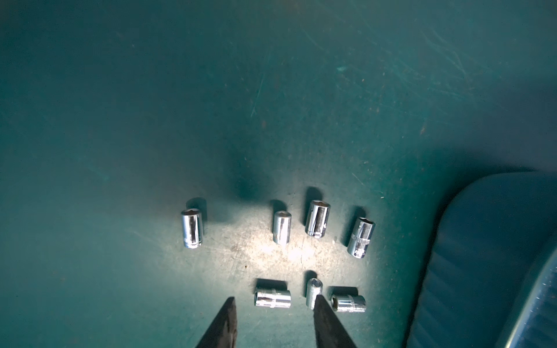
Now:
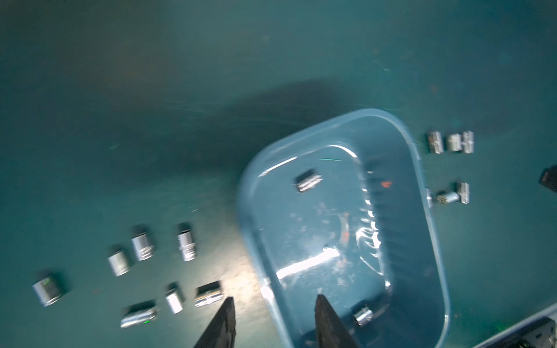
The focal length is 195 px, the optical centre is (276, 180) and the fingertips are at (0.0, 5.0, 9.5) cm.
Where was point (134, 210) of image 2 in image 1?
[322, 168]
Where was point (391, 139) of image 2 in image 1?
out of view
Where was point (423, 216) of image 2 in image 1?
out of view
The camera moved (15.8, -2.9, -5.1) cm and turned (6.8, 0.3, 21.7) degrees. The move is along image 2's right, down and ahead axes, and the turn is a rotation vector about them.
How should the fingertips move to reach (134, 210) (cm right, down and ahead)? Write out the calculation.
Same point in image 1: (322, 168)
Lens distortion: small
Corrected for the turn = (322, 168) rotated by (-6.8, -0.3, -21.7) degrees = (317, 175)
Disparity in x = 317 - 134 = 183 px
Pixels from centre = 317 - 276 = 41 px
Depth = (focal length * move right - pixels from centre * move ahead) / disparity = (195 * 15.8 - 41 * (-5.1)) / 183 = (3081 - (-209.1)) / 183 = 3290.1 / 183 = 18.0 cm
Right of the camera ~ -13.1 cm
Down from the camera ~ 2.6 cm
Offset = (right, down, depth) - fingertips = (-13.1, 2.6, 18.0) - (0.0, 5.0, 9.5) = (-13.1, -2.4, 8.5) cm
If I closed now, would that point be between the fingertips? no
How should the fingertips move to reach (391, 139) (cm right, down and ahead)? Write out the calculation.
Same point in image 1: out of view, so can't triangulate
Depth ~ 17.0 cm
Right of the camera ~ 10.1 cm
Down from the camera ~ -3.4 cm
Offset = (right, down, depth) - fingertips = (10.1, -3.4, 17.0) - (0.0, 5.0, 9.5) = (10.1, -8.4, 7.5) cm
If I closed now, would that point be between the fingertips? no
